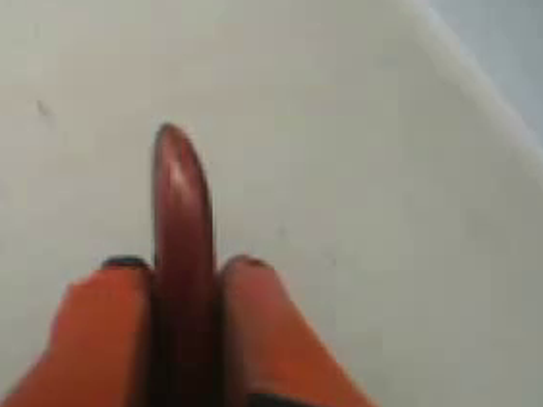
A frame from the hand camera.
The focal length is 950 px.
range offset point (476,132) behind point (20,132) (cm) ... 31.0
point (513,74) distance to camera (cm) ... 75.8
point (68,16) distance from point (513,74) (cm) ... 40.8
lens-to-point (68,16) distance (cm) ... 47.2
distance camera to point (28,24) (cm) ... 44.9
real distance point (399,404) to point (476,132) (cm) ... 29.2
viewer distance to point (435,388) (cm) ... 51.3
